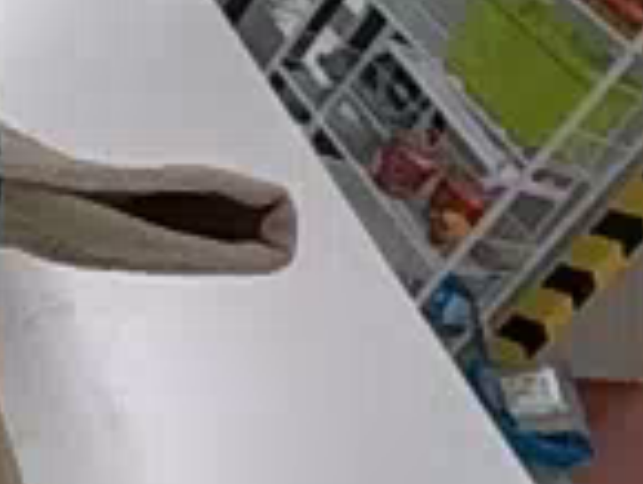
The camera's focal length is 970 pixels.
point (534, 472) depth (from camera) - 238.2cm.
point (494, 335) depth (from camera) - 256.0cm.
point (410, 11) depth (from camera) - 213.4cm.
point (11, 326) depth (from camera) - 43.5cm.
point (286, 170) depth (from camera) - 71.9cm.
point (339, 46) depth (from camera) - 320.9cm.
